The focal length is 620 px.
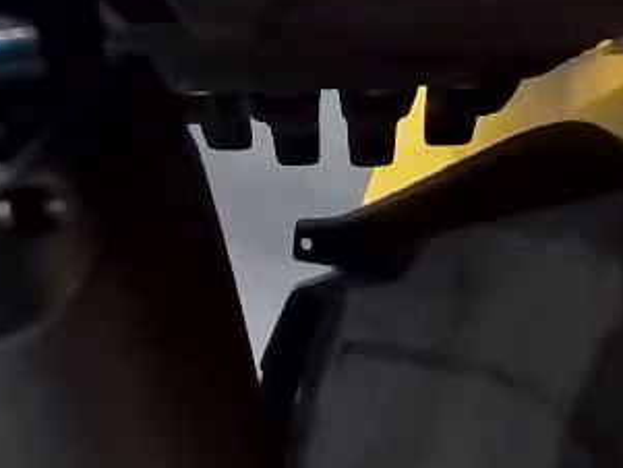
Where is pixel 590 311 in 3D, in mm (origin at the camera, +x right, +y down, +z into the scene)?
(39, 11, 89)

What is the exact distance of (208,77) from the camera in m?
0.078

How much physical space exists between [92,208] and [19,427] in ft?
0.063

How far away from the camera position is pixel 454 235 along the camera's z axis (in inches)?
4.00

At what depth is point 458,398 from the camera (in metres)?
0.102

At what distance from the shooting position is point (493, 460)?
9.5 cm

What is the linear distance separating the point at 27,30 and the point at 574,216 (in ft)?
0.242

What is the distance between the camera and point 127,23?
6.2 centimetres

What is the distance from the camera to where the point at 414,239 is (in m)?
0.109

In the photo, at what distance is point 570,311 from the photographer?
9.2cm

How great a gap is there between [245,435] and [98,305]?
27 millimetres

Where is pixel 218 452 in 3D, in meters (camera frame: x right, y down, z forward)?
(-0.010, 0.023, 0.067)

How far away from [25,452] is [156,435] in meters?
0.012

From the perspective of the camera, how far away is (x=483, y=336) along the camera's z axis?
0.099 m

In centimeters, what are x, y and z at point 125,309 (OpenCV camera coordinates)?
(-1.7, 0.7, 5.6)

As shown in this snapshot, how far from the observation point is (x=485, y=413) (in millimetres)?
97

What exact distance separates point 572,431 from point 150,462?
5.9 cm
